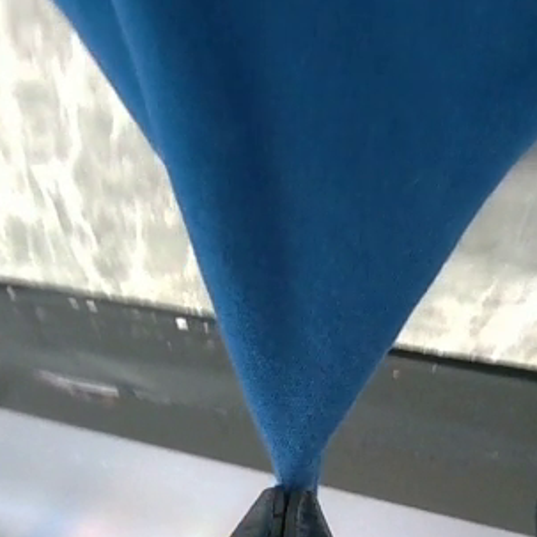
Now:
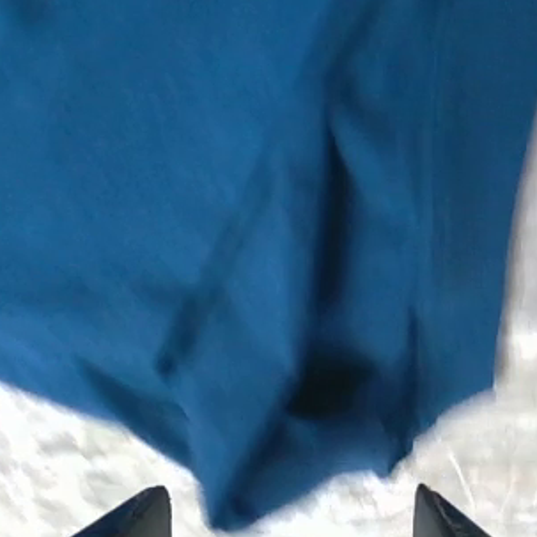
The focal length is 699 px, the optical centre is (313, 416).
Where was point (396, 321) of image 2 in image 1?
out of view
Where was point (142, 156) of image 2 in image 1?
out of view
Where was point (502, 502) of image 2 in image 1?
out of view
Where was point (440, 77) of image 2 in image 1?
out of view
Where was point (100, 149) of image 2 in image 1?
out of view
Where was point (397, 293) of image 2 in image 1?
out of view
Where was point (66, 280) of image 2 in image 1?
out of view
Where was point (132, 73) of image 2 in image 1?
out of view
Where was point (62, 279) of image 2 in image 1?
out of view
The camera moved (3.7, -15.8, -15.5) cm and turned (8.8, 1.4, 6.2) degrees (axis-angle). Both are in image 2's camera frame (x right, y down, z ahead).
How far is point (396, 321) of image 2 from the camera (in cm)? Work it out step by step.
In image 1: out of view, so can't triangulate
Estimated depth ≈ 20.5 cm
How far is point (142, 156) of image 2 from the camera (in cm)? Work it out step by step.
In image 1: out of view, so can't triangulate
Estimated depth ≈ 18.9 cm
